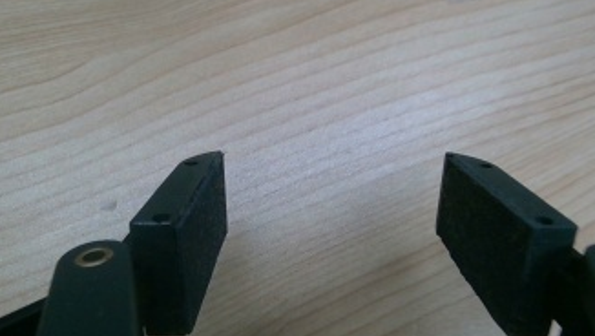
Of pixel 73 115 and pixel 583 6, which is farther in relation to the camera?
pixel 583 6

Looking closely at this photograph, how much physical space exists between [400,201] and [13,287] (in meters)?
0.113

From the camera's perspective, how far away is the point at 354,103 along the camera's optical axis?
137 mm

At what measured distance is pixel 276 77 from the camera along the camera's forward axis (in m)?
0.140

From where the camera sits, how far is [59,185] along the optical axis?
0.392 feet

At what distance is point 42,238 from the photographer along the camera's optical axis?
4.45 inches

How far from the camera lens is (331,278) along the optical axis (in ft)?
0.371

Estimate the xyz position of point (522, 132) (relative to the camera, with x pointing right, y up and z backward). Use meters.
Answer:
(0.078, 0.012, -0.136)

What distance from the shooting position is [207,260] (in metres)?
0.083

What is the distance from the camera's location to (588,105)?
0.143 meters

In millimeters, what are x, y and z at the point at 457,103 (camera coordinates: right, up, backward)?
(57, 23, -140)

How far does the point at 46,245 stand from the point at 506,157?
5.71 inches

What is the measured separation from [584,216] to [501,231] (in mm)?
72

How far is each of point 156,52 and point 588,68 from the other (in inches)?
6.40

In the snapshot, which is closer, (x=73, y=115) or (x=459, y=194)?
(x=459, y=194)

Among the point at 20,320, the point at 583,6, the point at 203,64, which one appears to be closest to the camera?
the point at 20,320

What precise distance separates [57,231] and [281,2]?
11.2 centimetres

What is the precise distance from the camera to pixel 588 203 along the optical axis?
0.416 feet

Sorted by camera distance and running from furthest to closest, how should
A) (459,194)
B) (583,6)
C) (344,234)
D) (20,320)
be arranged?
(583,6), (344,234), (459,194), (20,320)

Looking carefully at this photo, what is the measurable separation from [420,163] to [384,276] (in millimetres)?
39

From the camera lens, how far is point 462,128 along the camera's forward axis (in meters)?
0.136

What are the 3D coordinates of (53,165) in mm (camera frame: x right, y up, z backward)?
(-76, 1, -122)

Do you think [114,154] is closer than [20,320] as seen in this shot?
No
